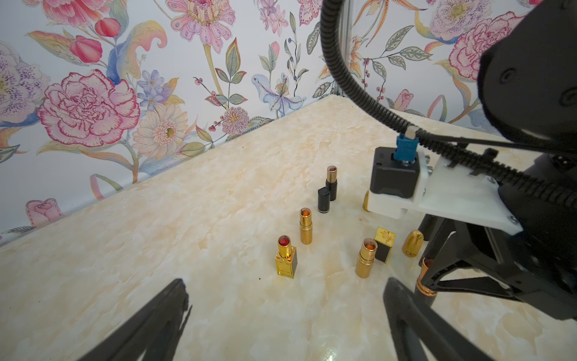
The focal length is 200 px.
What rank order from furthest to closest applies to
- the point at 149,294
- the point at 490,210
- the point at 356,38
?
the point at 356,38
the point at 149,294
the point at 490,210

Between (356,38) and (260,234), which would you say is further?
(356,38)

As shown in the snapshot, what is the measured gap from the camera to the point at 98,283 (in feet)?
0.973

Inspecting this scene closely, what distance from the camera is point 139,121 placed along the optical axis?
0.460 meters

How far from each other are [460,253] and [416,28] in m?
0.670

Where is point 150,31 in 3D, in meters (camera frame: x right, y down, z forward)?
(-0.275, -0.274, 0.411)

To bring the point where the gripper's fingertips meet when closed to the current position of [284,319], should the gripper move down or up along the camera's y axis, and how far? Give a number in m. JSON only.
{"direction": "down", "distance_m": 0.111}

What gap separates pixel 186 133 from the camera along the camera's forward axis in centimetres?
53.7

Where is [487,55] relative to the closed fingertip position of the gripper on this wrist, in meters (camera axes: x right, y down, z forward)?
(0.097, -0.104, 0.002)

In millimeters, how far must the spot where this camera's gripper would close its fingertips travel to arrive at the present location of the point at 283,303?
190

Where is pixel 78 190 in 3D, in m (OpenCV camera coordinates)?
(-0.450, 0.032, 0.440)

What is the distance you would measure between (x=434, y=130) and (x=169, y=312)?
0.646 metres

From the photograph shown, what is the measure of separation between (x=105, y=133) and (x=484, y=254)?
0.609 m

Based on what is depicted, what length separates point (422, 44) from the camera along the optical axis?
0.582 m

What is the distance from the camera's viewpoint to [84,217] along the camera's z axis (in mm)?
400

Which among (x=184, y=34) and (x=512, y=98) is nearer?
(x=512, y=98)

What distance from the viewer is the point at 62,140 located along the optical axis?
0.392 meters

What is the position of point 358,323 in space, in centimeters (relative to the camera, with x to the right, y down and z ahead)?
(8.4, 15.9, 23.2)

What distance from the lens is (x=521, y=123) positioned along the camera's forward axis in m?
0.087

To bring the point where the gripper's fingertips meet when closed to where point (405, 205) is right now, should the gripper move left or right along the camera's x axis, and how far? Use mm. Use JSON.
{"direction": "right", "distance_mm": 85}

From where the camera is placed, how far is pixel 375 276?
10.64 inches

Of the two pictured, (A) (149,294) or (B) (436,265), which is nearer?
(B) (436,265)

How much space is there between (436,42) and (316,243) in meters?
0.622

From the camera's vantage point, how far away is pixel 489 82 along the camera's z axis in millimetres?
95

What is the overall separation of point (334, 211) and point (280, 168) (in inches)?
6.57

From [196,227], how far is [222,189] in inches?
3.74

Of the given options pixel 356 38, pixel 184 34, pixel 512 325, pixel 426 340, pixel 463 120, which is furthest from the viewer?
pixel 356 38
